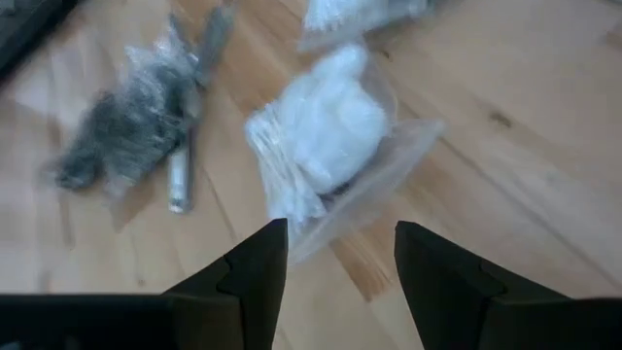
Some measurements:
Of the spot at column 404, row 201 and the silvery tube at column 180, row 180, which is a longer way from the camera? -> silvery tube at column 180, row 180
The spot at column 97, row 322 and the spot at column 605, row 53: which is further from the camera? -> spot at column 605, row 53
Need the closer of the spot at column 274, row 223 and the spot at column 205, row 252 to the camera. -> spot at column 274, row 223
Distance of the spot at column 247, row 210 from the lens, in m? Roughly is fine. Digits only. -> 0.19
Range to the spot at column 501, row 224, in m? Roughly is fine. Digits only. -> 0.13
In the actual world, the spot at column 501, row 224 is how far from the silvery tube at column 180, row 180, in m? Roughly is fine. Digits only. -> 0.19
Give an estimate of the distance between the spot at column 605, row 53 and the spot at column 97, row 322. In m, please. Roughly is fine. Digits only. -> 0.20
